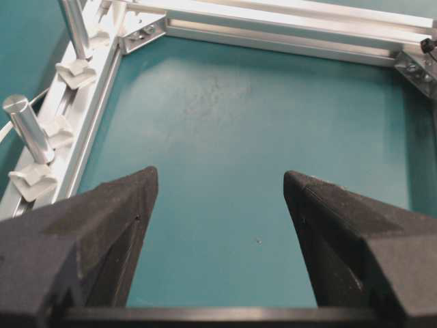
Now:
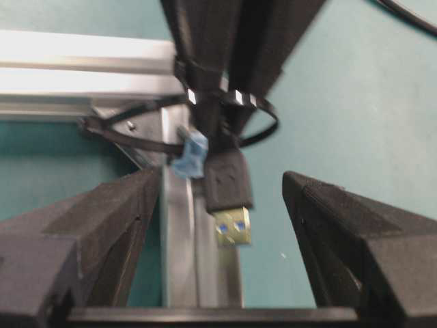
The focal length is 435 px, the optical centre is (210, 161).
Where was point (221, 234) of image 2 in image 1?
out of view
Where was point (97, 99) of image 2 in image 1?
[407, 44]
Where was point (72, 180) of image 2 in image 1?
[378, 95]
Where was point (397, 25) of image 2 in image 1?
out of view
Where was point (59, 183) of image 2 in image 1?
[371, 95]
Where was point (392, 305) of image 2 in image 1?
on the gripper
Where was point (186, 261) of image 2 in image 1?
out of view
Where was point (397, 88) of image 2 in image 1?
out of view
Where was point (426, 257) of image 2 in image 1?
on the gripper
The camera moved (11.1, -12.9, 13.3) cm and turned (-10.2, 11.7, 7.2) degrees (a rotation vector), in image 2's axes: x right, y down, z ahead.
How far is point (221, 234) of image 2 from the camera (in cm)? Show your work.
Same point in image 1: out of view, so can't triangulate
Depth by eye ≈ 14.8 cm
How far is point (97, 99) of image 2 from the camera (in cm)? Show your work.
Same point in image 1: (407, 44)
Lens distortion: small
Without the rotation = (407, 44) rotated by (10.2, -11.7, -7.2) degrees = (297, -52)
Disparity in x = 297 - 97 = 200 px
Pixels from centre = 297 - 210 = 87 px
Depth = (focal length × move right - pixels from centre × move ahead) / disparity = (435 × 11.1 - 87 × 13.3) / 200 = (4828.5 - 1157.1) / 200 = 3671.4 / 200 = 18.4 cm
